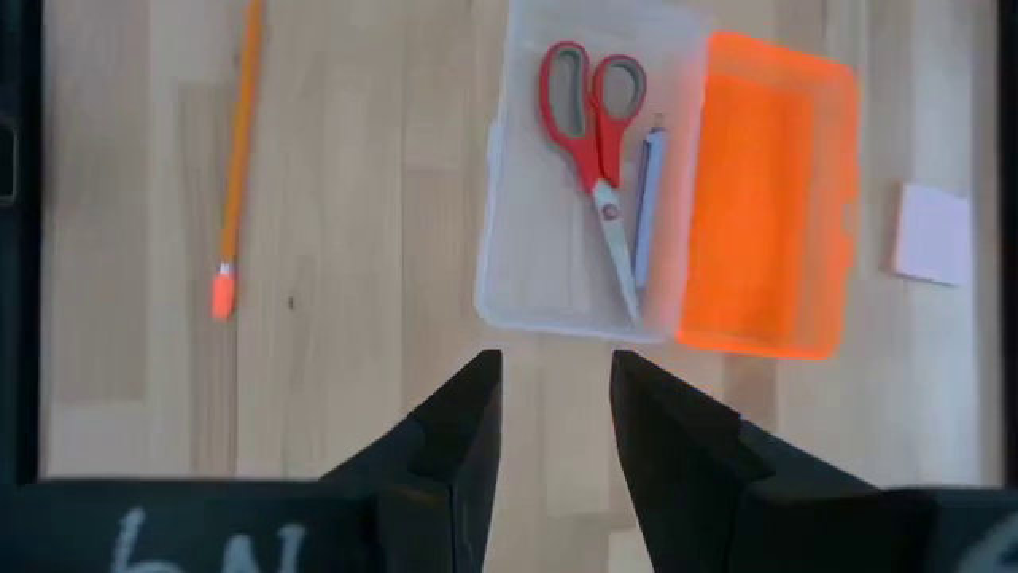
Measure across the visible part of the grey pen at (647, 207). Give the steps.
Actual size ≈ 11.3 cm
Edge pixels: (639, 289), (655, 127)
Size in the image = √((655 − 639)² + (289 − 127)²) = 163 px
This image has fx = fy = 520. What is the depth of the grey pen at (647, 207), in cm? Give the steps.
Distance from the camera = focal length × actual size / size in the image = 520 × 11.3 / 163 = 36.0 cm
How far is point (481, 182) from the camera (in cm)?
33.8
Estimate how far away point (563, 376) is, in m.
0.350
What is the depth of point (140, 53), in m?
0.290
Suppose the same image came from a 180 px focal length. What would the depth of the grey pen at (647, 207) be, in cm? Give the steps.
Distance from the camera = focal length × actual size / size in the image = 180 × 11.3 / 163 = 12.5 cm
